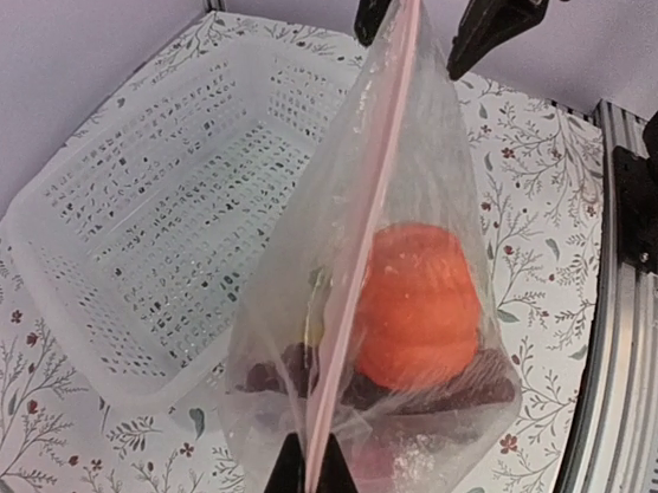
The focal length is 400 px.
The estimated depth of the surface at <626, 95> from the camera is 0.52 metres.
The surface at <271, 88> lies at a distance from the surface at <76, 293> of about 0.31 metres.
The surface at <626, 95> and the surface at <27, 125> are 0.91 metres apart.
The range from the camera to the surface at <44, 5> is 0.37 metres.
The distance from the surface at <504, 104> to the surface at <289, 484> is 0.57 metres.
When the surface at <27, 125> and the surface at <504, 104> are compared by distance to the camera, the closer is the surface at <27, 125>.
